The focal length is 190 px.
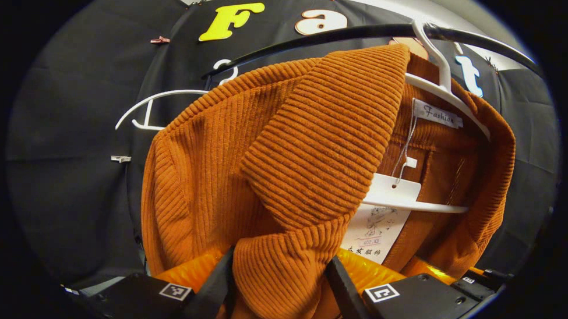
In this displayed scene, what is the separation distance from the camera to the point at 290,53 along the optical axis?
61.1 cm

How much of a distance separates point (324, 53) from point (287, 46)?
515mm

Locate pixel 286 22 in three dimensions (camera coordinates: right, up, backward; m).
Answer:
(0.013, 0.662, -0.592)

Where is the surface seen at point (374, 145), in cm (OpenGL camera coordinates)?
(4.0, 0.7, -7.5)

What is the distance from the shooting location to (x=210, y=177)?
0.338 ft

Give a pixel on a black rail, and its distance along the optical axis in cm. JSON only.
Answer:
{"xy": [352, 34], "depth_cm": 13.3}

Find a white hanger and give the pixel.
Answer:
(443,92)

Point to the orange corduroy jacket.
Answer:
(311,183)

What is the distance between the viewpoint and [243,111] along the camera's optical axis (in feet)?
0.330

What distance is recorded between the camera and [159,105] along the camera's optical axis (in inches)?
29.46

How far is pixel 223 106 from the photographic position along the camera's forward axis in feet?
0.325

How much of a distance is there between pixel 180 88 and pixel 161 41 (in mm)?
415

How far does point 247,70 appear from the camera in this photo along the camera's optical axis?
647mm

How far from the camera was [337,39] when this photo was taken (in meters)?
0.152

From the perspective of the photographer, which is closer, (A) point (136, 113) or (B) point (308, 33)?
(B) point (308, 33)

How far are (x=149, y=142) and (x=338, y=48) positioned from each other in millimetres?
996

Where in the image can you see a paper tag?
(378, 229)

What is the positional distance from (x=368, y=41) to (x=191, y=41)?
0.829m

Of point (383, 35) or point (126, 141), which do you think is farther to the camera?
point (126, 141)

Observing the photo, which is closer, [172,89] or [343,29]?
[343,29]

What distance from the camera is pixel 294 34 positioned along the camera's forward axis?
0.596 m
